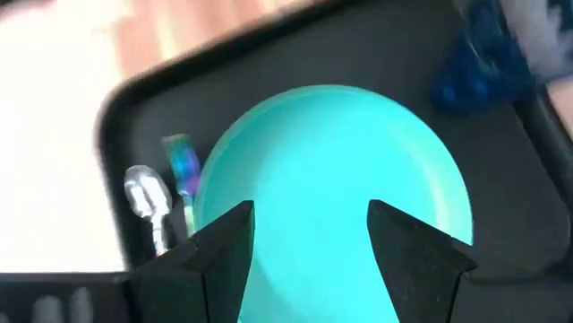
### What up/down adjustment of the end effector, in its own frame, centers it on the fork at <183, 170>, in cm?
The up/down move of the end effector in its own frame that lines it up with the fork at <183, 170> is 6.2 cm down.

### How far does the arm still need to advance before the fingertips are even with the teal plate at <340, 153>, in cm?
18.0 cm more.

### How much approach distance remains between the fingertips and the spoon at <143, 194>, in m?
Looks like 0.193 m.

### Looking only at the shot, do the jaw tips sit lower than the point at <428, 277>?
No.

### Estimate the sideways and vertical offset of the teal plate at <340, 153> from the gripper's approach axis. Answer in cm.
The gripper should go 4.1 cm to the right and 3.4 cm down.

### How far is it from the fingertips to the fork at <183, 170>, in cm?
Close to 24.8 cm.

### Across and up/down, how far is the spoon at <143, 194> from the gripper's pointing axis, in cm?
To center the spoon at <143, 194> on the tool axis, the gripper moves 17.2 cm to the left and 8.6 cm down.

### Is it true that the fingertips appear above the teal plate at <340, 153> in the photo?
No.

